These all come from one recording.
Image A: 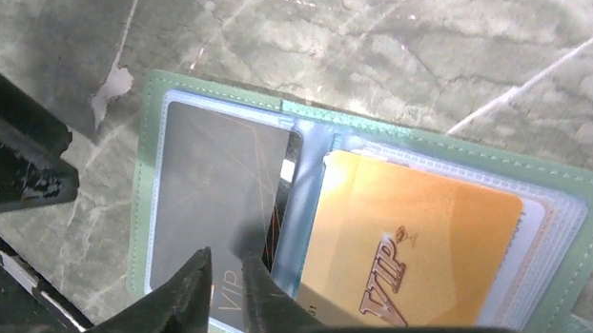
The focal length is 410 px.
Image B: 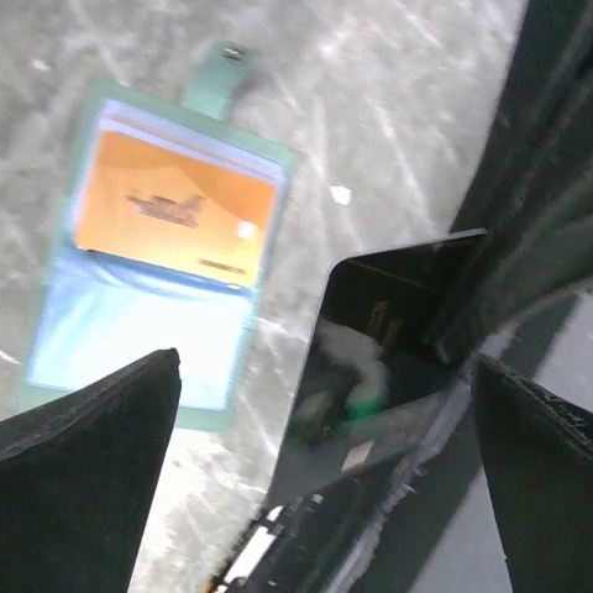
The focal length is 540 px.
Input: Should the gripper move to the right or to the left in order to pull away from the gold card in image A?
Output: left
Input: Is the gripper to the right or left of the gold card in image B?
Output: right
